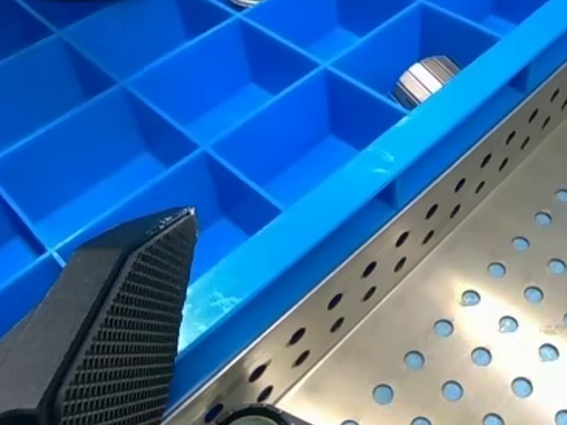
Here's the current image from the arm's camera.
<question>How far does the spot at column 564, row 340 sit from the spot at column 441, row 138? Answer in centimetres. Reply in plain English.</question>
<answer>The spot at column 441, row 138 and the spot at column 564, row 340 sit about 8.2 cm from each other.</answer>
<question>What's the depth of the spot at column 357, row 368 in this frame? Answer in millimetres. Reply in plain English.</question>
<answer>Along the camera's viewing axis, the spot at column 357, row 368 is 204 mm out.</answer>
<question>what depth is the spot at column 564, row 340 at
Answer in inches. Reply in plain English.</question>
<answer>The camera sees the spot at column 564, row 340 at a depth of 7.9 in.</answer>
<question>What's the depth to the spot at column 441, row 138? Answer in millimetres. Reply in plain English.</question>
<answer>The spot at column 441, row 138 is at a depth of 184 mm.</answer>
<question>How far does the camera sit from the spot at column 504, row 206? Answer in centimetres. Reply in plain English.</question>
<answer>The spot at column 504, row 206 is at a depth of 23.5 cm.</answer>
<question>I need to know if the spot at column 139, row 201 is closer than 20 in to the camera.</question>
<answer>Yes</answer>
